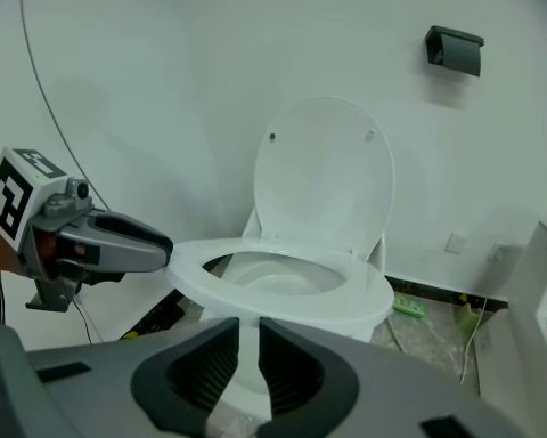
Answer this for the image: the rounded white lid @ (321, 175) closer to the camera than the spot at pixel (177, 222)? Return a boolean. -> True
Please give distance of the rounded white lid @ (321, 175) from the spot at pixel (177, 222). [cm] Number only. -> 74.1
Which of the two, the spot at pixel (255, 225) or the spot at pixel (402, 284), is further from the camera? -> spot at pixel (402, 284)
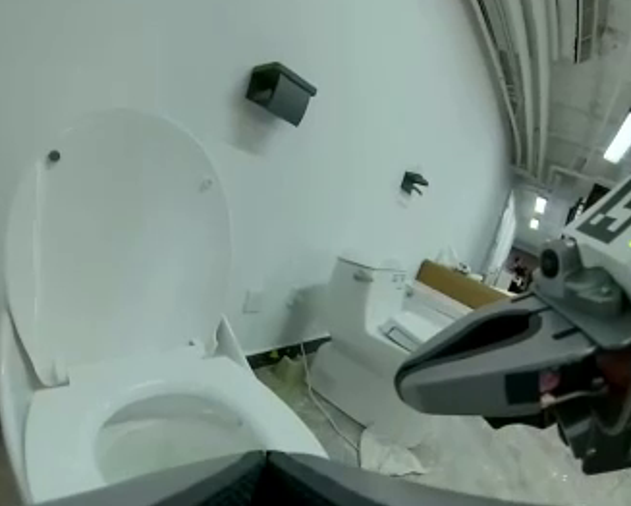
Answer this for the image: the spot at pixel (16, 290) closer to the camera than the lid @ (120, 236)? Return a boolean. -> True
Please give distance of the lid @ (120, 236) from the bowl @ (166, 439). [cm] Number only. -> 36.1
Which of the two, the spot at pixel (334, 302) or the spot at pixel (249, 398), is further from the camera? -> spot at pixel (334, 302)
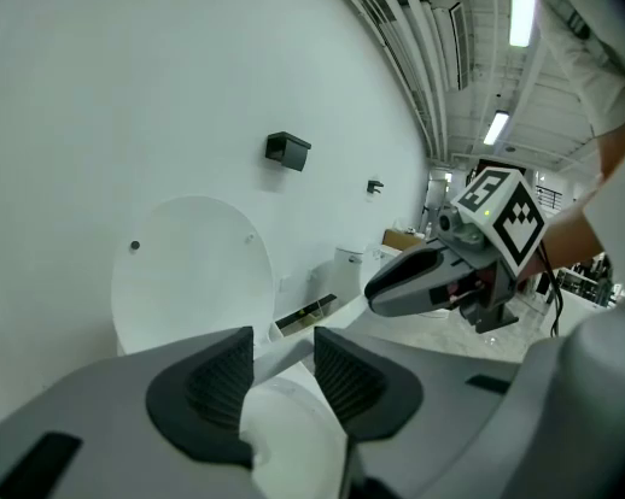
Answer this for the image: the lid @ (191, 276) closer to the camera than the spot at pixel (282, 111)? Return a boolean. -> True
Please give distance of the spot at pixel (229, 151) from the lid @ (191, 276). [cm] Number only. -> 48.9
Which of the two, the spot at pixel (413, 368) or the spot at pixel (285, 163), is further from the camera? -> spot at pixel (285, 163)
